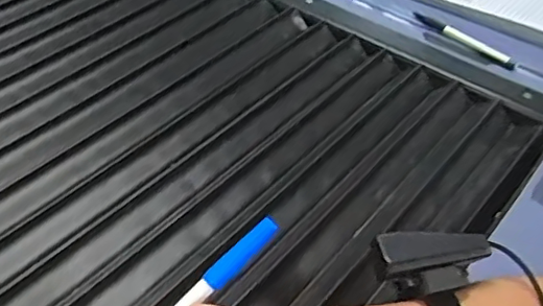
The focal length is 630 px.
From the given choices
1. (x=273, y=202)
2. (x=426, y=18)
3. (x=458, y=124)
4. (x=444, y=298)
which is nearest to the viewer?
(x=444, y=298)

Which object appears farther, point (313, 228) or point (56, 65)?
point (56, 65)

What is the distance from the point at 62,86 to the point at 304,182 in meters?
0.272

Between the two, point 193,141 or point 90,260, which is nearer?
point 90,260

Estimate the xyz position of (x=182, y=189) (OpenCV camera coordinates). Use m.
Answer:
(-0.079, 0.032, 0.556)

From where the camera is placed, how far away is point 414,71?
689 mm

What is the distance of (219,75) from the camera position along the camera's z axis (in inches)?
26.61

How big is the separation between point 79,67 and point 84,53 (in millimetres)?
20

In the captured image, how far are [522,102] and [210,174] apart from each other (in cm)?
33.3

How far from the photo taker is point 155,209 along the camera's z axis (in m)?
0.543

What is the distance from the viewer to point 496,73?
679mm

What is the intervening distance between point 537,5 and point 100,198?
53.7cm

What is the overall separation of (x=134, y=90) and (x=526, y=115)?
1.328 ft

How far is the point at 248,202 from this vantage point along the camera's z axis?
21.86 inches

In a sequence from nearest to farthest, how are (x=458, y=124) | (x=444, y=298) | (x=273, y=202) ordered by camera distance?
(x=444, y=298), (x=273, y=202), (x=458, y=124)

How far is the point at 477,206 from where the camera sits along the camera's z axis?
57.4cm

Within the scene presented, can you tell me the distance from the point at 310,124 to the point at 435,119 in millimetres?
130

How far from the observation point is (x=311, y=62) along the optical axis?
2.326ft

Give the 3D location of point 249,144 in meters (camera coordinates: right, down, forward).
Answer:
(-0.021, -0.008, 0.600)

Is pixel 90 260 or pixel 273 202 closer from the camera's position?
pixel 90 260

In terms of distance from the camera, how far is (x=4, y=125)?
0.603m

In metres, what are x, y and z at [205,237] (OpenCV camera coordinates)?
(-0.056, 0.071, 0.528)

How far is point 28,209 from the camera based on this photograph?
536 mm
